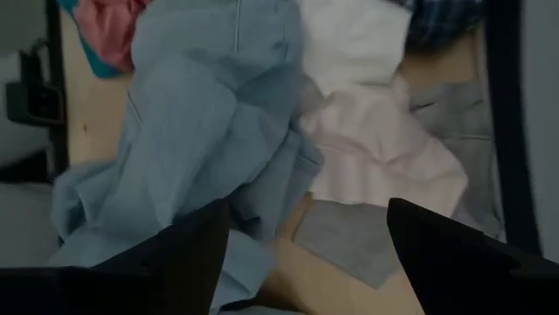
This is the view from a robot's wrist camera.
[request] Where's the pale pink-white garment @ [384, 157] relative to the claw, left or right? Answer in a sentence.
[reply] The lateral correction needed for the pale pink-white garment @ [384, 157] is to the right.
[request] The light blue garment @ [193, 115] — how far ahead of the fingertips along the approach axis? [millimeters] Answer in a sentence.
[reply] The fingertips would draw even with the light blue garment @ [193, 115] after a forward move of 138 millimeters.
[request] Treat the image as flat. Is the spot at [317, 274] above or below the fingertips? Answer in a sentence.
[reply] In the image, the spot at [317, 274] is below the fingertips.
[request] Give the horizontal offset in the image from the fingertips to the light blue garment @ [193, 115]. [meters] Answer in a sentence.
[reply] The left-right offset of the light blue garment @ [193, 115] with respect to the end effector is 0.084 meters left.
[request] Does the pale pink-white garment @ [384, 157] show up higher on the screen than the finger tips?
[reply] Yes.
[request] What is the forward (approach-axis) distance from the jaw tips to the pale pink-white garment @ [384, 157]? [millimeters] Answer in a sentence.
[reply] Along where the gripper points, the separation between its tips and the pale pink-white garment @ [384, 157] is 180 millimeters.
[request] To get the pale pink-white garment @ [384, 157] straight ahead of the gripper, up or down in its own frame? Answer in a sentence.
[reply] In the tool frame, pointing straight at the pale pink-white garment @ [384, 157] requires the gripper to move down.
